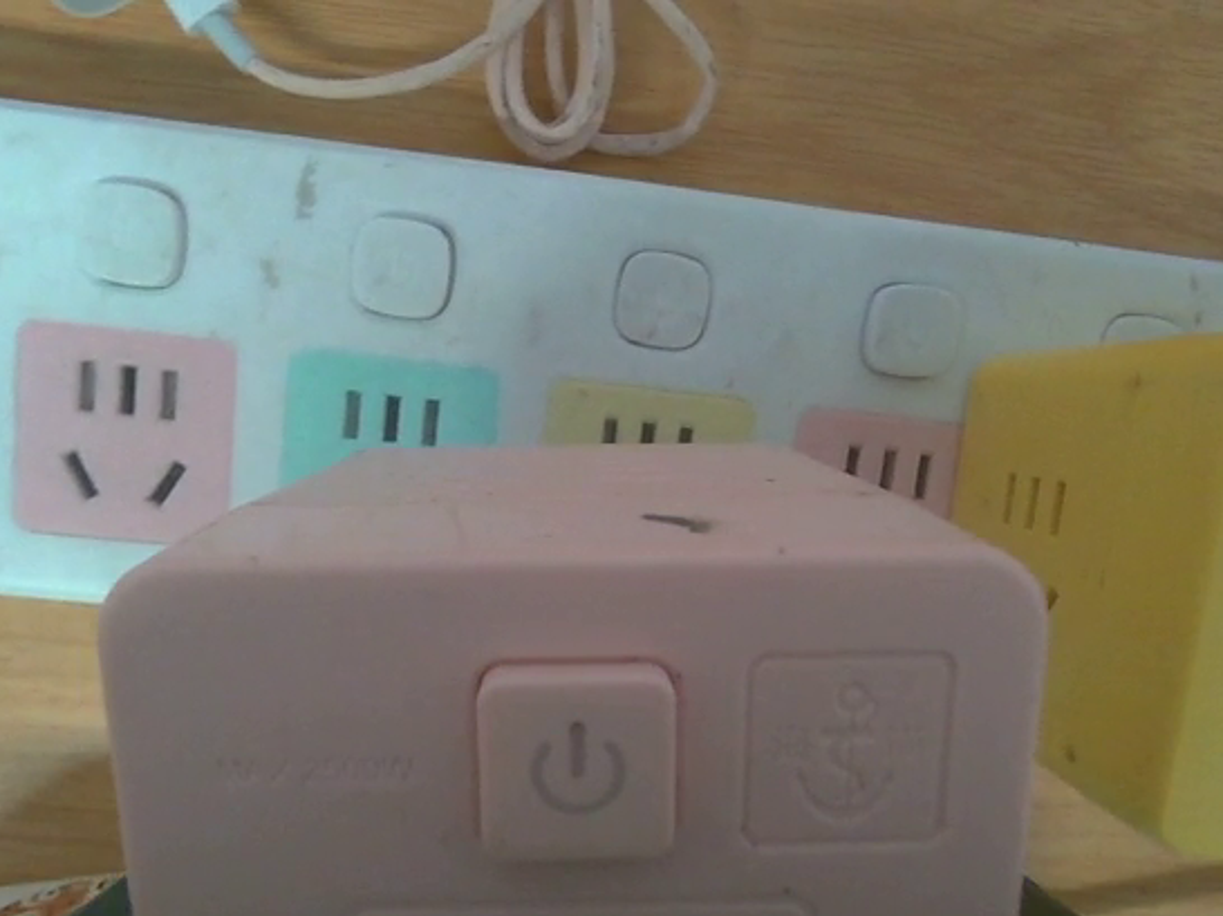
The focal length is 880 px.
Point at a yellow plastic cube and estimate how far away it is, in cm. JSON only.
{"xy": [1147, 583], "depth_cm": 10.1}
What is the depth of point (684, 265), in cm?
14.2
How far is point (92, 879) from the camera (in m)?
0.178
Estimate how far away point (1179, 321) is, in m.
0.149
